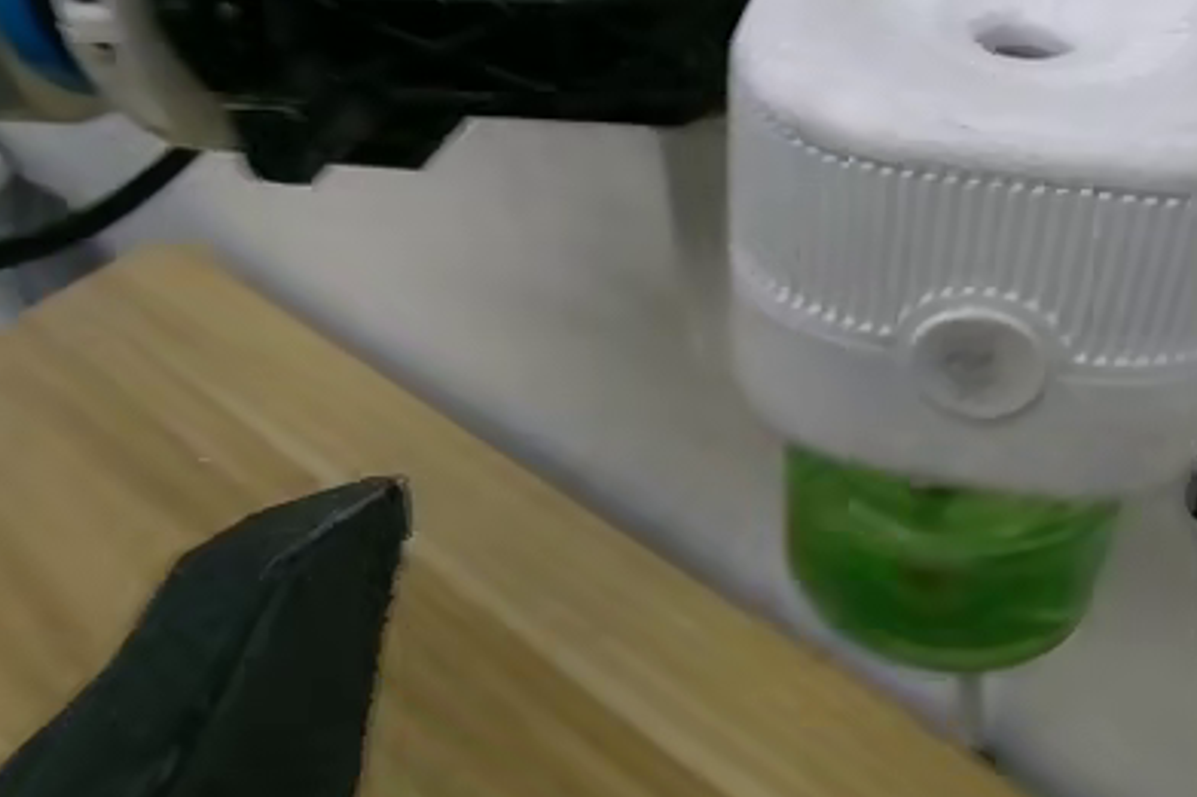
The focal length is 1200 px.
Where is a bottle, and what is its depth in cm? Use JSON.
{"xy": [932, 551], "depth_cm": 13.2}
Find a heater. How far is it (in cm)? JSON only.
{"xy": [1024, 172], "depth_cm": 9.8}
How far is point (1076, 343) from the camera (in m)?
0.105
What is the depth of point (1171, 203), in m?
0.097
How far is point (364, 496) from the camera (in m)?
0.096
